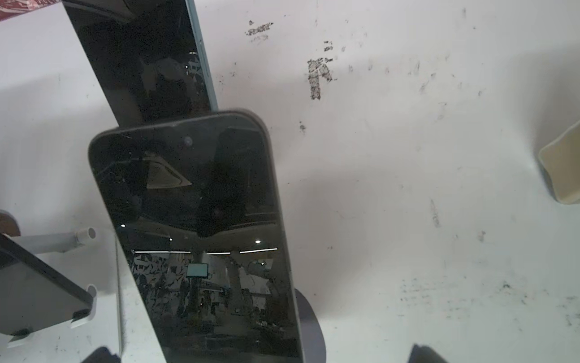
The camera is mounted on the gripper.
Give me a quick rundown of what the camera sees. A black phone with a glossy, reflective screen is in the foreground, partly covering another dark glossy slab behind it. They're over a white surface with dark scuffs and smudges. There's a grey and white bracket-like item at the left, a beige piece at the right edge, and a bit of something red in the top left corner.
Which one is more in the foreground, the phone at pixel (204, 260) or the spot at (368, 285)? the phone at pixel (204, 260)
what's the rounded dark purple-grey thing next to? the lower right edge of the front phone, partly hidden behind it
From the phone at pixel (204, 260), how far is the point at pixel (318, 345)? approximately 13.6 centimeters
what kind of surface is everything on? a scuffed white tabletop
